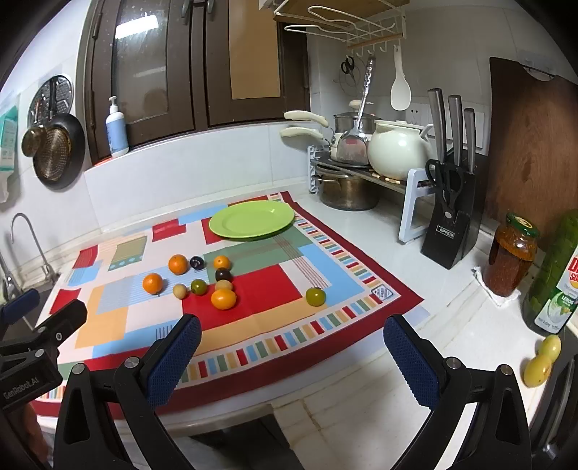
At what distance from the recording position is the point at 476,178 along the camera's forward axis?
26.8 cm

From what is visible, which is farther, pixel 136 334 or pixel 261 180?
pixel 261 180

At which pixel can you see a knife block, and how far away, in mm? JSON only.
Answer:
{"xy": [450, 224], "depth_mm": 346}

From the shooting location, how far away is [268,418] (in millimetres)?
198

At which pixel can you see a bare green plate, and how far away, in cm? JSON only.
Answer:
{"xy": [252, 219], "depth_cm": 57.6}

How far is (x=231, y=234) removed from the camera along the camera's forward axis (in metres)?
0.494

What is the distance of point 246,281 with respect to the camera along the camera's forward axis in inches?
14.77

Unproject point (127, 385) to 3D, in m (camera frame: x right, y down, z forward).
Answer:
(-0.055, 0.046, 0.048)

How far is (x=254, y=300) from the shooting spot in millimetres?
336

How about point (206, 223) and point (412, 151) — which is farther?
point (206, 223)

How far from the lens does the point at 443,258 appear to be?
37.2 centimetres

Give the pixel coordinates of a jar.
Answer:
(513,260)

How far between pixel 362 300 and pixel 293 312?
0.351 ft

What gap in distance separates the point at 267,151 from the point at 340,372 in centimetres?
61.9

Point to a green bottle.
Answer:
(556, 275)

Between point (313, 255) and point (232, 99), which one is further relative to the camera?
point (232, 99)

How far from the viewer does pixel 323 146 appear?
0.667 metres

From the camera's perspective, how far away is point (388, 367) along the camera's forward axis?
22.2 centimetres

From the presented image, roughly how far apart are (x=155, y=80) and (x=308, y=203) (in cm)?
64.2

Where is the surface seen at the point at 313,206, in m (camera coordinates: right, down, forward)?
(0.063, -0.124, 0.649)

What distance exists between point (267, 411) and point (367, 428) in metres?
0.110
